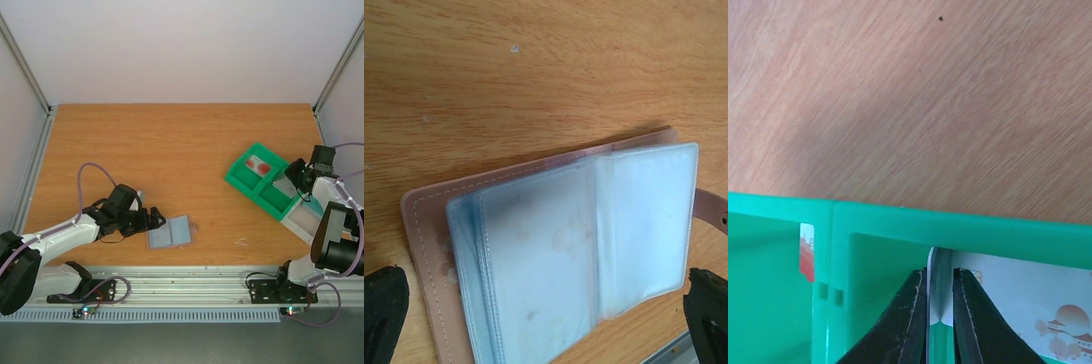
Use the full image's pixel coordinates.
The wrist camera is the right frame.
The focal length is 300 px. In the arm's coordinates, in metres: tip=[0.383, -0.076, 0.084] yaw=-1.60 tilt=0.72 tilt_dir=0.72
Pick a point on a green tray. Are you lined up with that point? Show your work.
Green tray: at (1001, 228)
Where the gripper would land, going straight down: (994, 258)
Error right in the image: about 0.023 m
Error up in the image: about 0.021 m
Image right, in the arm's axes = (cos(yaw), sin(yaw)) = (cos(-1.60), sin(-1.60)) = (-0.029, -1.000)
Image up, in the arm's axes = (-sin(yaw), cos(yaw)) = (1.000, -0.029)
Move = error right * image right + error up * image up = 0.023 * (-0.029, -1.000) + 0.021 * (1.000, -0.029) = (0.020, -0.024) m
Goal = tip + move = (0.383, -0.076) + (0.020, -0.024) = (0.403, -0.100) m
Distance to move = sqrt(0.020^2 + (-0.024)^2) = 0.031 m
Lined up (within 0.02 m)? 0.031 >= 0.02, so no
